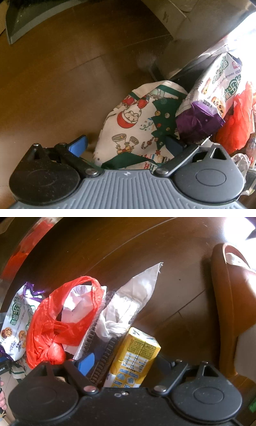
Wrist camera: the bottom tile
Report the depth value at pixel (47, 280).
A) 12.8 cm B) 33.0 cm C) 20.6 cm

C

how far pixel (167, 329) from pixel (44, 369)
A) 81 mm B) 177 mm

B

